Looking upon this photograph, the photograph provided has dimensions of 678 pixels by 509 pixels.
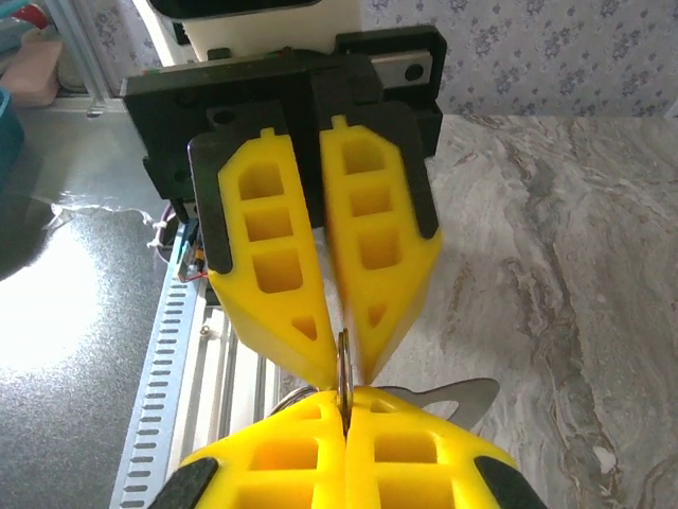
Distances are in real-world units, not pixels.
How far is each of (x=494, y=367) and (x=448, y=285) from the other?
10.1 centimetres

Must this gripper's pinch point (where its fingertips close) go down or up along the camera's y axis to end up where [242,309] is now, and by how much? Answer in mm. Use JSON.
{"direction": "up", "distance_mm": 23}

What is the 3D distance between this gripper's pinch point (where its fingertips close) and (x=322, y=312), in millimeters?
23

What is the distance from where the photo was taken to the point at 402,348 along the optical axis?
0.421m

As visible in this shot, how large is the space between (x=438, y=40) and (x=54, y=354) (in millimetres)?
441

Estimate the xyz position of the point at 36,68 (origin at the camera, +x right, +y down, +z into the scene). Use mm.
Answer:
(-484, -297, 652)

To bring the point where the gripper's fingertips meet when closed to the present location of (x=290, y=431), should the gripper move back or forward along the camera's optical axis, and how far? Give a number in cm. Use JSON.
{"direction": "back", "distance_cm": 2.0}

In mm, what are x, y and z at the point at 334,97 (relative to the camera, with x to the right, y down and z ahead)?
(-2, -44, 114)

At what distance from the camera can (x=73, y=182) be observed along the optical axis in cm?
53.8

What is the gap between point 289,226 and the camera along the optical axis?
10.4 cm

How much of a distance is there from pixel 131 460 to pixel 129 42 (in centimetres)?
57.9

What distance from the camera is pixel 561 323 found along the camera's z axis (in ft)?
1.463

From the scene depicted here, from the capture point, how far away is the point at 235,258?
0.096 meters

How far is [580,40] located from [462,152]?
275 millimetres

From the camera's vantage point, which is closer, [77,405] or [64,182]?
[77,405]

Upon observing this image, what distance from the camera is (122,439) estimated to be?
14.05 inches

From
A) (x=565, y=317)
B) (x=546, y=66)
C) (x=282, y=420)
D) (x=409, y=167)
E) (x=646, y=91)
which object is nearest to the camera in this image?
(x=282, y=420)

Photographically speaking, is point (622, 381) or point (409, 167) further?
point (622, 381)

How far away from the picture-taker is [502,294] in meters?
0.466

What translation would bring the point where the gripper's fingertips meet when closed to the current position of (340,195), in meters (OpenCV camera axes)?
(-0.001, -0.050, 0.010)

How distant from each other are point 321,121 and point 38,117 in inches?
27.64

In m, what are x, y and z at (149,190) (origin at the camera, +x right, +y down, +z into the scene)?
(-0.248, -0.084, 0.537)

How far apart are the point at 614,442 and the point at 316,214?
38.6 centimetres

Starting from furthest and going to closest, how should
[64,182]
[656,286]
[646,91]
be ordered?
[646,91]
[64,182]
[656,286]

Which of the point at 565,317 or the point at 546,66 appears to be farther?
the point at 546,66

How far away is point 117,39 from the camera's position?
0.611m

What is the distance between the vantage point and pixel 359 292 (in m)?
0.096
